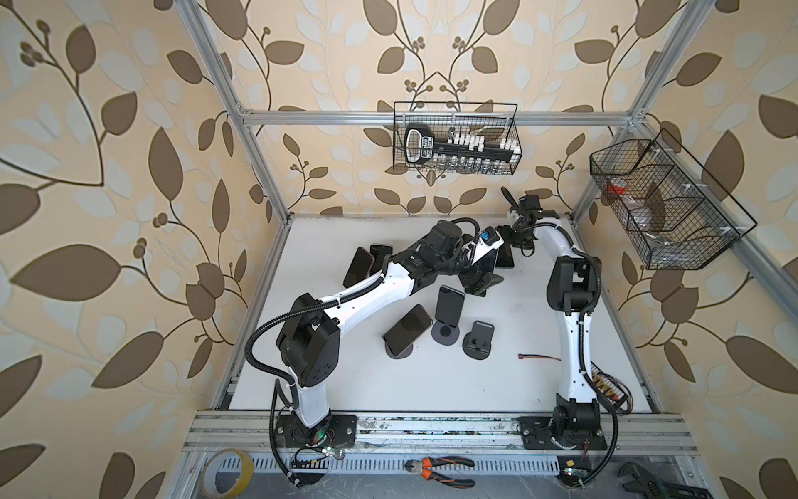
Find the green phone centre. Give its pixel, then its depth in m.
(452, 301), 0.794 m
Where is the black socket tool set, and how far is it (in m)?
(421, 146), 0.862 m
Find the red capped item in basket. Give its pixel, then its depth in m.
(616, 185), 0.888 m
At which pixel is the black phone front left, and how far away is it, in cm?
(402, 334), 85.4 cm
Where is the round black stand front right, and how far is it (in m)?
(471, 344), 0.845 m
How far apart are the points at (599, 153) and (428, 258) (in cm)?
61.0
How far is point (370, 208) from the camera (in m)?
1.250
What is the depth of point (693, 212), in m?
0.706
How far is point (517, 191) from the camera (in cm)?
117.6
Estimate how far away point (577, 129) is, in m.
0.986
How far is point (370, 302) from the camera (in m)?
0.522
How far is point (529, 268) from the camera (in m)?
1.064
